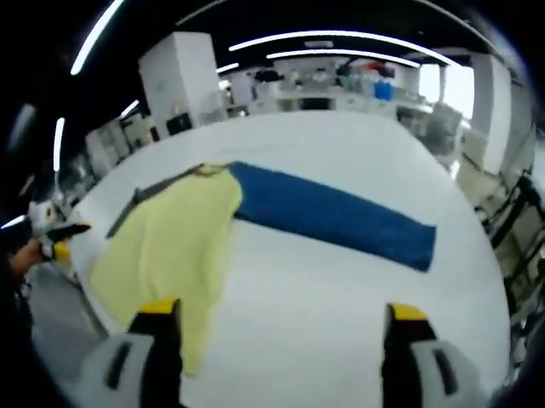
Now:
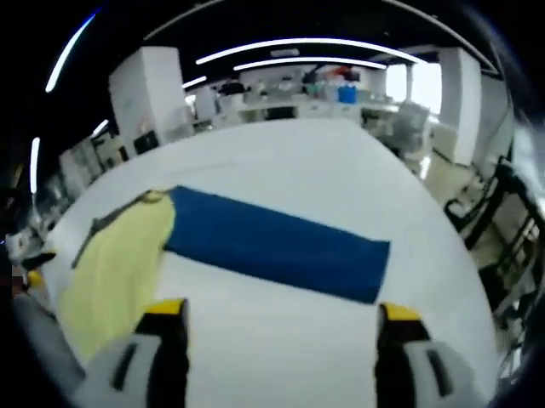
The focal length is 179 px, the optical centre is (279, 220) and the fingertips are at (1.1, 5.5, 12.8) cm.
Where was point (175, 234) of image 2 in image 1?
[246, 204]
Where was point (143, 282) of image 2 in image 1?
[213, 248]
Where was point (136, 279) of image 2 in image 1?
[205, 244]
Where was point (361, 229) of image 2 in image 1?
[411, 214]
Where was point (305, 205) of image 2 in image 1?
[359, 187]
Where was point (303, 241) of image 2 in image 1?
[366, 217]
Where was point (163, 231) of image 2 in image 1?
[232, 200]
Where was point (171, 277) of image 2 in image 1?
[243, 244]
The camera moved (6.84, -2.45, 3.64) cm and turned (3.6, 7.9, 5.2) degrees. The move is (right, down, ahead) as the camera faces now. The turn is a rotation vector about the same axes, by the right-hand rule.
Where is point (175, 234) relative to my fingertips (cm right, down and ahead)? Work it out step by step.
Match in image 1: (246, 204)
Lens distortion: too large to triangulate
Depth ≈ 25.7 cm
Right of the camera ≈ -16.9 cm
Down from the camera ≈ 2.3 cm
From the fingertips = (right, down, depth) - fingertips = (-16.9, 2.3, 25.7) - (1.1, 5.5, 12.8) = (-18.0, -3.2, 12.9) cm
If I closed now, would that point be between the fingertips? no
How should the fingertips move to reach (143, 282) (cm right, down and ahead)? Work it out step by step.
Match in image 1: (213, 248)
Lens distortion: too large to triangulate
Depth ≈ 18.4 cm
Right of the camera ≈ -18.9 cm
Down from the camera ≈ 8.7 cm
From the fingertips = (right, down, depth) - fingertips = (-18.9, 8.7, 18.4) - (1.1, 5.5, 12.8) = (-20.0, 3.2, 5.6) cm
If I closed now, would that point be between the fingertips? no
